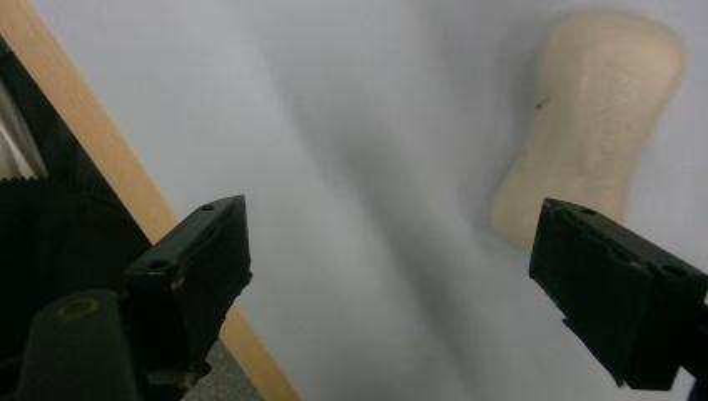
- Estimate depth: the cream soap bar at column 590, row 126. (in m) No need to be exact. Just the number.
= 0.13
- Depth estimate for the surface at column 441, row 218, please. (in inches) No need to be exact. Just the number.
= 7
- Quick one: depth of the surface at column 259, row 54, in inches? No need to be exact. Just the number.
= 6
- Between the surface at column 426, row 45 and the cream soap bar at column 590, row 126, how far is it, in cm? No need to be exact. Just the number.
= 7
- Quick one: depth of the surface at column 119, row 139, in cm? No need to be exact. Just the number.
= 16
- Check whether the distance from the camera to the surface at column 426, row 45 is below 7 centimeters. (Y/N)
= N.
